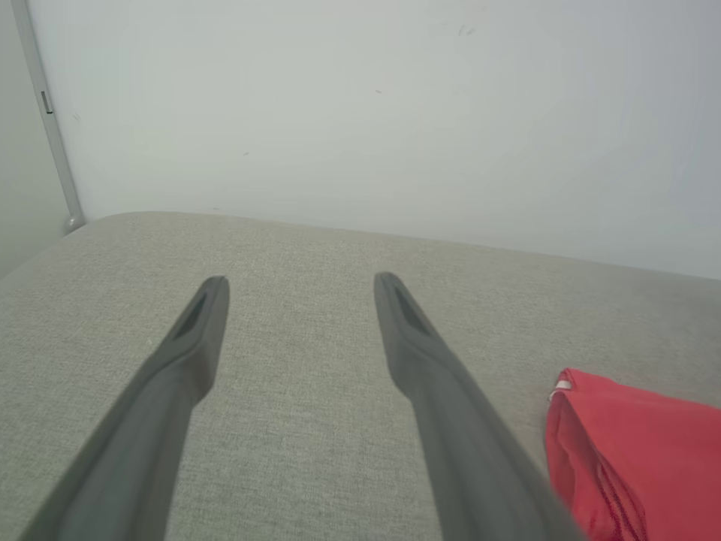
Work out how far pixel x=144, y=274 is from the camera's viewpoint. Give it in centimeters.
34.9 cm

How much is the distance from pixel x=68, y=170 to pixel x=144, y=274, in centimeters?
49.4 cm

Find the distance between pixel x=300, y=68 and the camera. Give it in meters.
0.550 m

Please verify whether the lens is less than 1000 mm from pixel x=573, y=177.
Yes

